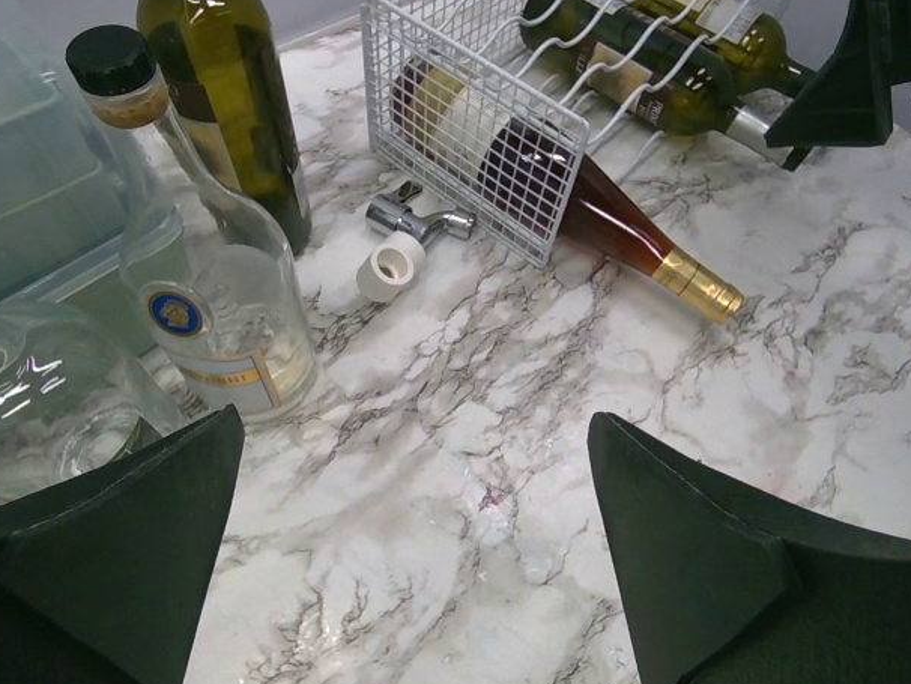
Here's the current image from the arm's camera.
### If the gripper were lined up over the olive-green wine bottle seen at column 206, row 32 but meant to reach the gold cap seen at column 681, row 272, which way should it shift in the image, right or left?
right

### Excluding the object nearer the right edge of the view, which one remains, the amber-red wine bottle seen at column 517, row 164 or the olive-green wine bottle seen at column 206, row 32?
the olive-green wine bottle

### If the black cap seen at column 110, row 59 stays put and the gold cap seen at column 681, row 272 is nudged so they touch, which way is the gold cap seen at column 681, row 272 nudged, left or right, as the camera sees it?
left

### Moving straight at a fixed speed, which of the amber-red wine bottle seen at column 517, row 164 or the black cap seen at column 110, row 59 would take the camera fewer seconds to touch?
the black cap

### Which way would a fan aimed from the amber-red wine bottle seen at column 517, row 164 at the black cap seen at column 110, row 59 push the air, right or left as seen by the camera?
left

### If y counts upward from the bottom of the image, does min(y of the olive-green wine bottle seen at column 206, row 32, y of the amber-red wine bottle seen at column 517, row 164) equal the y of the olive-green wine bottle seen at column 206, row 32?
no

